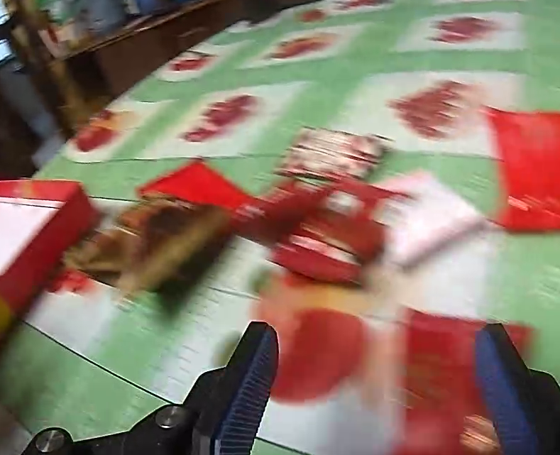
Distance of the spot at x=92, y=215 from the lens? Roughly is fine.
13 inches from the camera.
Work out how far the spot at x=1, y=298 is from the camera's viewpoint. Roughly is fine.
Roughly 10 inches from the viewpoint.
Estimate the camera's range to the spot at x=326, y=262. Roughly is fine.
About 8 inches from the camera.
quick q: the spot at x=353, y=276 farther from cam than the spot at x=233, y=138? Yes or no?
No
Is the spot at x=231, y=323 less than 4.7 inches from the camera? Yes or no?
No
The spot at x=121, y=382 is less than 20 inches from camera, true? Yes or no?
Yes
